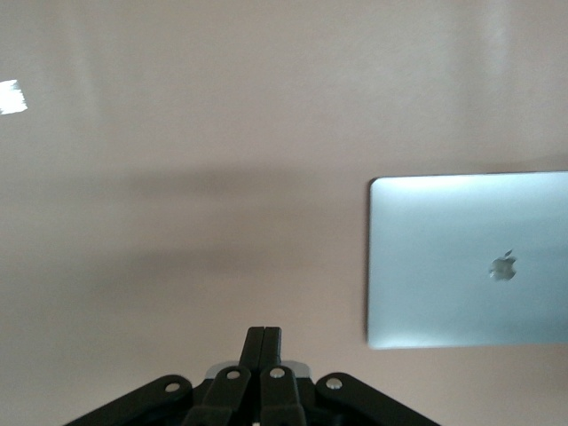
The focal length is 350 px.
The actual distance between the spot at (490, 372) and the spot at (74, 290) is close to 53.0 cm.
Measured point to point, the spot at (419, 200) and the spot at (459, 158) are 6.1 cm apart.
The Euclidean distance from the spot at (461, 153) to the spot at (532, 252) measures 14.5 cm.
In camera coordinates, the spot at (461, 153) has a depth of 36.8 cm.
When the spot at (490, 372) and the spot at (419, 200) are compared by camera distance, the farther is the spot at (490, 372).
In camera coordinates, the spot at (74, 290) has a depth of 41.3 cm.
